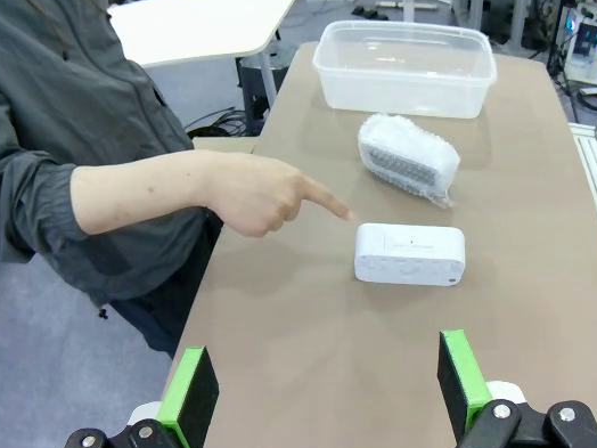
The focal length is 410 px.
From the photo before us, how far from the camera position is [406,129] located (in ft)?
1.93

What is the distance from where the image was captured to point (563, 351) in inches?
16.96

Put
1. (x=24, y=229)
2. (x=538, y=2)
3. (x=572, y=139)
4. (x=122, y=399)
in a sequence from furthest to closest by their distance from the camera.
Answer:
(x=538, y=2), (x=122, y=399), (x=572, y=139), (x=24, y=229)

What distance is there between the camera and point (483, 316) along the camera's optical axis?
48.1 centimetres

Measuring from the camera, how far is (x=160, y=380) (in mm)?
1421

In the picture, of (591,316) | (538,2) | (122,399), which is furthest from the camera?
(538,2)

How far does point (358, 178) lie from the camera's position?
65.4 centimetres

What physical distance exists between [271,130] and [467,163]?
356mm

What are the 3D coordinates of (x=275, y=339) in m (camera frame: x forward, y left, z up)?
(0.504, 0.030, -0.143)

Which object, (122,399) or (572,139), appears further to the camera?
(122,399)

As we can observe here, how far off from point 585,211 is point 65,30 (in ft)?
2.65

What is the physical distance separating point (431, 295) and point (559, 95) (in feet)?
7.49

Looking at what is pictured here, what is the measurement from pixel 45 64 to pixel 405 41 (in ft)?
2.21

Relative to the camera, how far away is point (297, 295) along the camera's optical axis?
539 mm

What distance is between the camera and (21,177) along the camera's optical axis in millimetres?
369

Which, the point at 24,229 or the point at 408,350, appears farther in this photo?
the point at 408,350

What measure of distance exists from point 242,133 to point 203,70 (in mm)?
952

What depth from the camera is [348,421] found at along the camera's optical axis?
1.406 feet

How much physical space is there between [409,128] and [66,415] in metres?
1.61

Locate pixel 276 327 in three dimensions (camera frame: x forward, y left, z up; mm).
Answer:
(514, 29, -131)

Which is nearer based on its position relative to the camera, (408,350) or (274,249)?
(408,350)

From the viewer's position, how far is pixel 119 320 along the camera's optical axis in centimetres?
160.3

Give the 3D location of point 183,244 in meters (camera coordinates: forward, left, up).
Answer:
(0.695, 0.197, -0.035)
